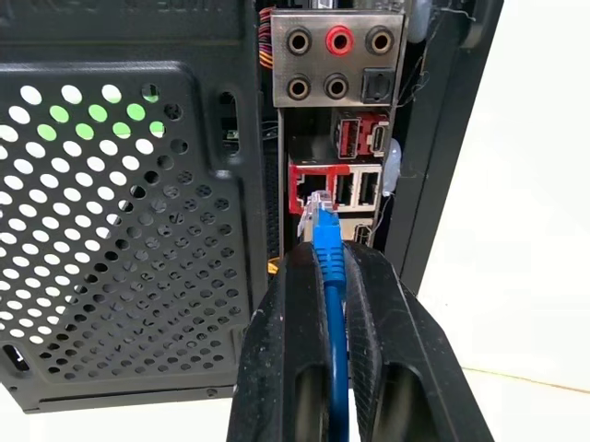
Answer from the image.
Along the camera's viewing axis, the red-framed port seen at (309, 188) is 118 mm out.
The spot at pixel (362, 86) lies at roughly 100 mm from the camera.
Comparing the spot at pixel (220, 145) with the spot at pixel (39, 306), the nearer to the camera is the spot at pixel (220, 145).
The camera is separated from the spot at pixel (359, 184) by 115 mm.
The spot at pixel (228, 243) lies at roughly 120 mm from the camera.
